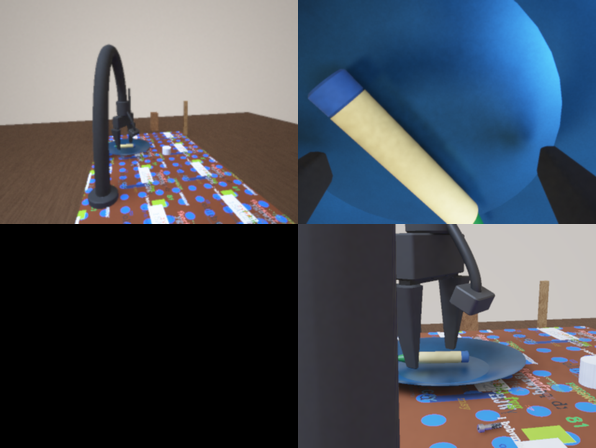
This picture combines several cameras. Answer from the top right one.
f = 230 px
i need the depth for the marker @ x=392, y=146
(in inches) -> about 3.6 in
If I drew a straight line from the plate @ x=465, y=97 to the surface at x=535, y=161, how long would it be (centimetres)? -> about 5.0 cm
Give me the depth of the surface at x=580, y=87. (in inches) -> about 3.6 in
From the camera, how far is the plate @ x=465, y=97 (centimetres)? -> about 9.9 cm
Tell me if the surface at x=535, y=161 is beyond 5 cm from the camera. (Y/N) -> Y
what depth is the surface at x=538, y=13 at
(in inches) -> about 3.2 in
